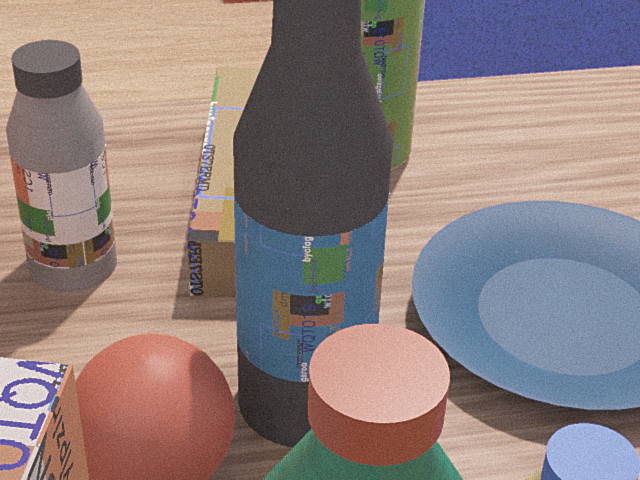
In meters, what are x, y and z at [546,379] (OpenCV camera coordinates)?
(0.101, 0.062, 0.521)

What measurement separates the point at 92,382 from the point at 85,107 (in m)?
0.144

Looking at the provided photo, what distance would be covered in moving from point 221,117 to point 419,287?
6.17 inches

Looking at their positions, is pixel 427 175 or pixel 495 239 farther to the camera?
pixel 427 175

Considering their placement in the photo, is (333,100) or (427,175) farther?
(427,175)

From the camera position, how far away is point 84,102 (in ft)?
1.735

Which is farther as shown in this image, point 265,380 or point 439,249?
point 439,249

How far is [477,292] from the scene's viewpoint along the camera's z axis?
0.576 meters

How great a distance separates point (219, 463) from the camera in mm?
459

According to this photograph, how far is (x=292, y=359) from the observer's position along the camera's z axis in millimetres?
467

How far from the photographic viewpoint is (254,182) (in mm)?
423

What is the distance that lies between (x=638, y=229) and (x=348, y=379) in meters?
0.391

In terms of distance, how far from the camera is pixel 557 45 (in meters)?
2.140

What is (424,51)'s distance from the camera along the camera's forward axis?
82.47 inches

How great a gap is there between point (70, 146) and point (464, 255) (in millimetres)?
202

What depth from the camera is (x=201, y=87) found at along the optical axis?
2.282 meters

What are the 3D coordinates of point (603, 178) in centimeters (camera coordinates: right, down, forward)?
(16.2, -3.5, 66.5)
